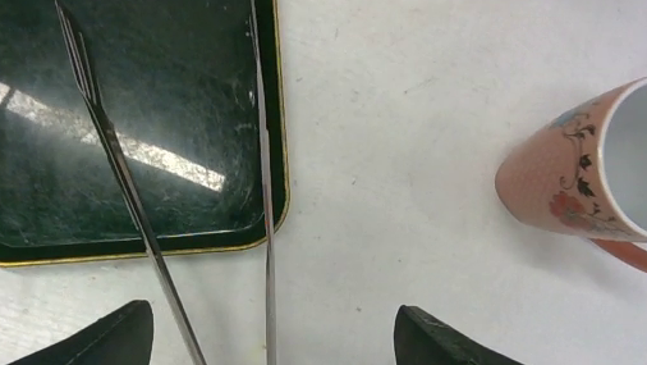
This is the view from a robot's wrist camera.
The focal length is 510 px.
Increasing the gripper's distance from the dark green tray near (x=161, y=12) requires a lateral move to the right.
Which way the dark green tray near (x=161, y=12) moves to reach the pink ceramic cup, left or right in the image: right.
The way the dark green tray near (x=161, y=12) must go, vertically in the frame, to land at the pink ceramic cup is down.
